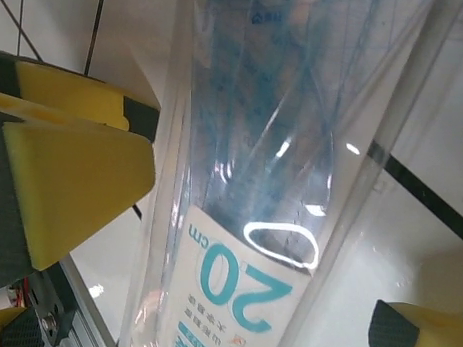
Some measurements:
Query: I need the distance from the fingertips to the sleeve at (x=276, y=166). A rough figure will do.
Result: 0.05 metres
